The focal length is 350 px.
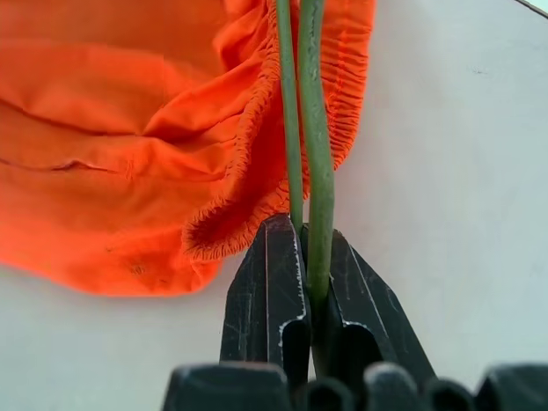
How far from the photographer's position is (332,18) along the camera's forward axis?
0.108 metres

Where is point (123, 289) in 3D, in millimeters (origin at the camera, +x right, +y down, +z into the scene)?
(-59, 33, 135)

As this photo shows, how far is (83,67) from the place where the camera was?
0.169 m

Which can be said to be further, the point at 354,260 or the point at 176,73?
the point at 176,73

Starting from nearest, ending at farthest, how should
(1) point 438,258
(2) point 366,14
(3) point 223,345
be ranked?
1. (3) point 223,345
2. (2) point 366,14
3. (1) point 438,258

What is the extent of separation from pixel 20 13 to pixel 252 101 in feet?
0.542

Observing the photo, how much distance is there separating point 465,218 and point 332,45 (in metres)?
0.108

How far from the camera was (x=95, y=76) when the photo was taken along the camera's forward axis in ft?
0.548

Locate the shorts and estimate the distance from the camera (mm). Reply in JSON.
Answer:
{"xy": [127, 128], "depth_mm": 155}

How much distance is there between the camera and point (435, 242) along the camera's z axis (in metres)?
0.160

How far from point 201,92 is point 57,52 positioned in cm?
8.7

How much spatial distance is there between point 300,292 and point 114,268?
10.1cm

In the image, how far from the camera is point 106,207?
0.145m

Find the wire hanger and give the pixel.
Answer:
[317,172]

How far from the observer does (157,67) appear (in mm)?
162

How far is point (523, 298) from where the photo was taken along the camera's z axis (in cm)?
15.3

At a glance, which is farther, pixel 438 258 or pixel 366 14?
pixel 438 258

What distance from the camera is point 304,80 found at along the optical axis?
69 mm

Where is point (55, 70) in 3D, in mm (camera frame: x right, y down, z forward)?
(-108, -67, 169)
